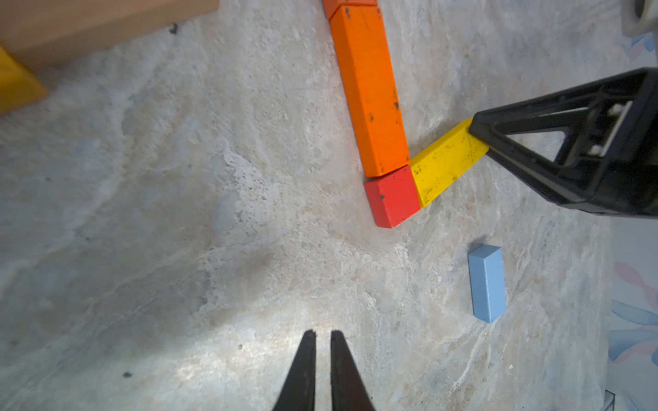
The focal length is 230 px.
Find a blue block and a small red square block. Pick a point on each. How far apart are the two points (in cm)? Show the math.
Blue block: pixel (485, 259), depth ≈ 20.0 cm
Small red square block: pixel (391, 191), depth ≈ 14.4 cm
Gap across the image ≈ 11.0 cm
Depth gap = 20.0 − 14.4 = 5.6 cm
Total distance = √(gap across the image² + depth gap²) = √(11.0² + 5.6²) = 12.3 cm
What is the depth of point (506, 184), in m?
0.238
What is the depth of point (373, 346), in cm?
16.3
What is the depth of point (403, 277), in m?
0.174
